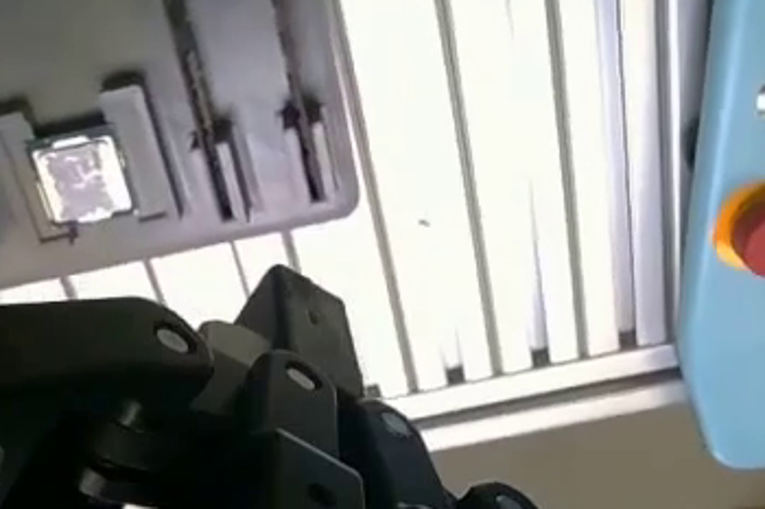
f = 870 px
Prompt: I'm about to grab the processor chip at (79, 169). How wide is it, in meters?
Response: 0.035 m

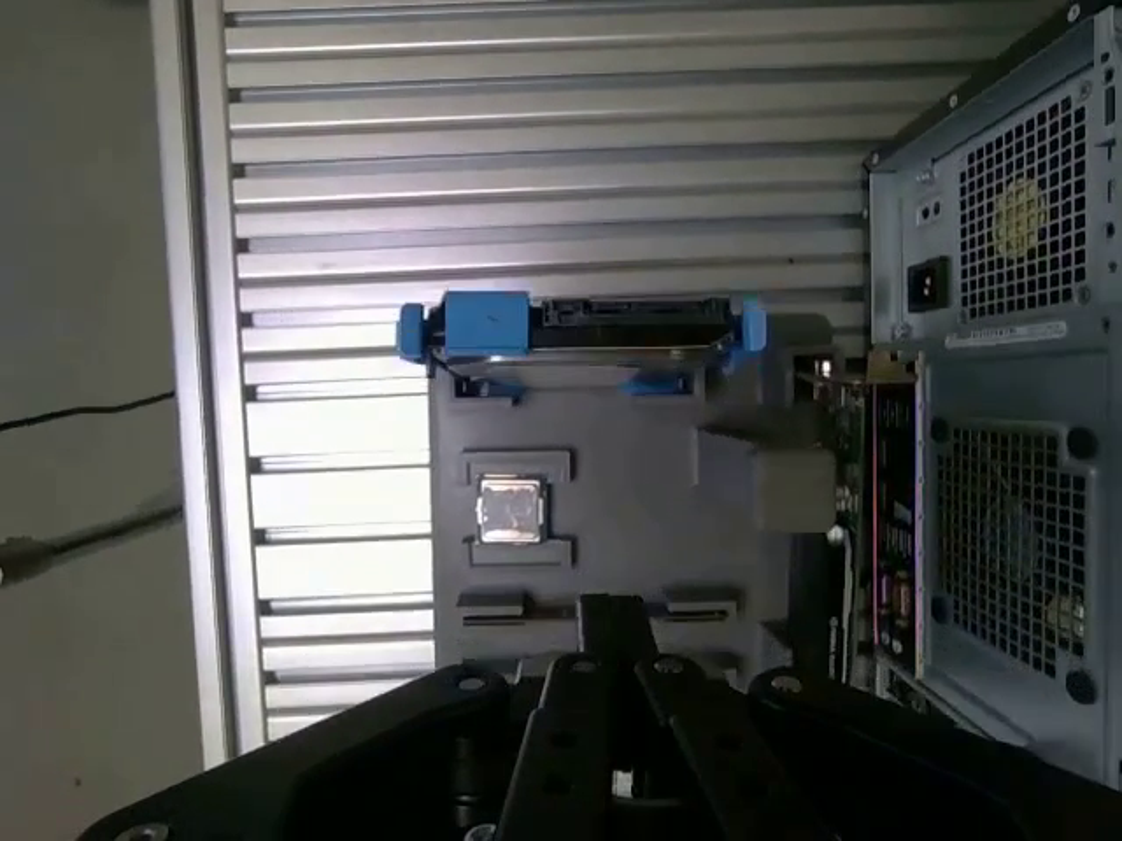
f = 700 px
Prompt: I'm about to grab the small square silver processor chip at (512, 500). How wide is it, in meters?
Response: 0.034 m

